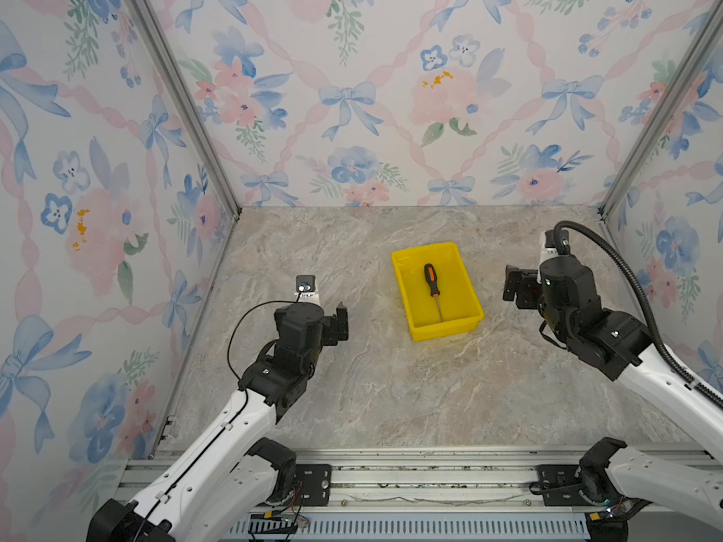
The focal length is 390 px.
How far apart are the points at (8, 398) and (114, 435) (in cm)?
25.9
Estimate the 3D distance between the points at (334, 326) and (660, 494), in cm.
56.7
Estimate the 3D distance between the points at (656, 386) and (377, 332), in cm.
61.5
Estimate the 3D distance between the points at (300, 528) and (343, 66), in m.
0.965
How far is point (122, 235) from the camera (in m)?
0.758
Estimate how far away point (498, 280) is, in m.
1.060
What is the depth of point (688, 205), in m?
0.922
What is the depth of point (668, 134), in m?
0.985
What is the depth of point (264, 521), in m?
0.744
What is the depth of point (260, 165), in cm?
113.4
